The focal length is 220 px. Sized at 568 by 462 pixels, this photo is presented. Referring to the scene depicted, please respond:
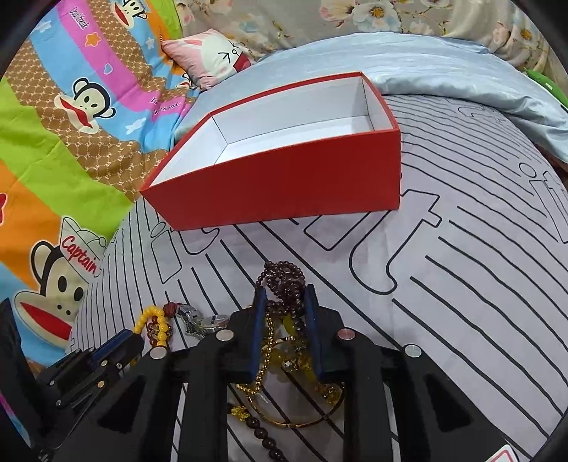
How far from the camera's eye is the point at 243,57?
0.787 metres

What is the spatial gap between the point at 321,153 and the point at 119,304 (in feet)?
0.847

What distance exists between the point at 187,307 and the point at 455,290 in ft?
0.597

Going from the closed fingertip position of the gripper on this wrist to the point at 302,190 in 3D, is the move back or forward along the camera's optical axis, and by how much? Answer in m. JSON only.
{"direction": "forward", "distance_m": 0.021}

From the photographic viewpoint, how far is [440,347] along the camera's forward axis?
8.7 centimetres

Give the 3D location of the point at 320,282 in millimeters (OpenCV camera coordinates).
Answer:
(23, 28, 139)

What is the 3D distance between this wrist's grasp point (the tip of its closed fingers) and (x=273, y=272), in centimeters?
2.2

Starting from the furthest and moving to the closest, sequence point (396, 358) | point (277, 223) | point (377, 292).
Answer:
point (277, 223) → point (377, 292) → point (396, 358)

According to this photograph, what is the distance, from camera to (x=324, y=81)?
0.729 ft

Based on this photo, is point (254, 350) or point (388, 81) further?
point (388, 81)

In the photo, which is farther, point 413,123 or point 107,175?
point 107,175

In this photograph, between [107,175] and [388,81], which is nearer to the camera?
[388,81]

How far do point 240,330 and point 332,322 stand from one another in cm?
3.8

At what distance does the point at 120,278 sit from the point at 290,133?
0.971 feet

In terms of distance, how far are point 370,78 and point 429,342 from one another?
1.183 ft

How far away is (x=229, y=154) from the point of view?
30.0 centimetres

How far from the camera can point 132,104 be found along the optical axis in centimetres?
45.1

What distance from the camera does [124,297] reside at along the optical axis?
19.7cm

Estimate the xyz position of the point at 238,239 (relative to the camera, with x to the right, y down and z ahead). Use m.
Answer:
(-0.040, 0.000, 0.185)

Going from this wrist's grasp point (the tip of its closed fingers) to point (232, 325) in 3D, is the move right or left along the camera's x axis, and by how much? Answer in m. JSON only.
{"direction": "left", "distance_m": 0.023}

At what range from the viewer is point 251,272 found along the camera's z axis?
0.162 m

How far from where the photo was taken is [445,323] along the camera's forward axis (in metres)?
0.093

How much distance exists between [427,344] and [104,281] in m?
0.367

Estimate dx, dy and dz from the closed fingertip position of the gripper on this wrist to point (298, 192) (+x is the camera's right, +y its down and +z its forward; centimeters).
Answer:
(0.8, -7.0, 2.4)

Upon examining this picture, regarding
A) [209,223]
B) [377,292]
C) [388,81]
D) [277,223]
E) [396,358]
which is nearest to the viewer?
[396,358]

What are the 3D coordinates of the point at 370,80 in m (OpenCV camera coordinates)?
(0.135, -0.251, 0.263)

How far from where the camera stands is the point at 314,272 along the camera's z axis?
14.4 cm
